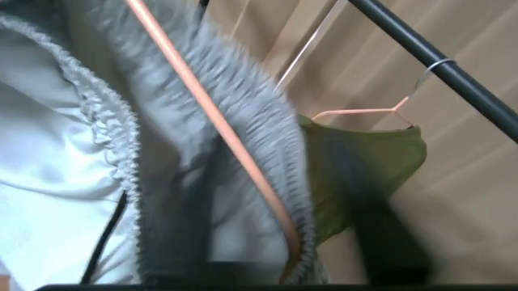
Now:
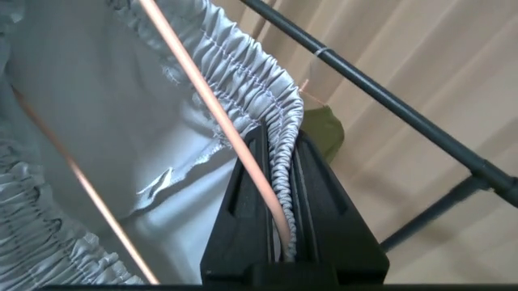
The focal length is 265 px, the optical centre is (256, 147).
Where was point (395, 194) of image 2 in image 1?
[466, 228]
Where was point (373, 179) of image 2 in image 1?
[442, 208]
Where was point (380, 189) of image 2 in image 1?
[448, 220]
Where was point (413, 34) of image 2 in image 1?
out of view
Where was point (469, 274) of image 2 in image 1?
out of view
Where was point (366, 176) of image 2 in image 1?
[433, 203]
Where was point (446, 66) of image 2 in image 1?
out of view
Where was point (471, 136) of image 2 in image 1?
out of view
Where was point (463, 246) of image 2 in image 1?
out of view
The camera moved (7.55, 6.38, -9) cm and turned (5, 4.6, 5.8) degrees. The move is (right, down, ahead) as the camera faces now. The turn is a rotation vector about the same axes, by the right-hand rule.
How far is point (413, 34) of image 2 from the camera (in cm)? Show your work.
Same point in image 1: out of view, so can't triangulate
Depth: about 53.8 cm
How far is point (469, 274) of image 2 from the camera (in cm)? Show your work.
Same point in image 1: out of view, so can't triangulate
Depth: about 70.9 cm
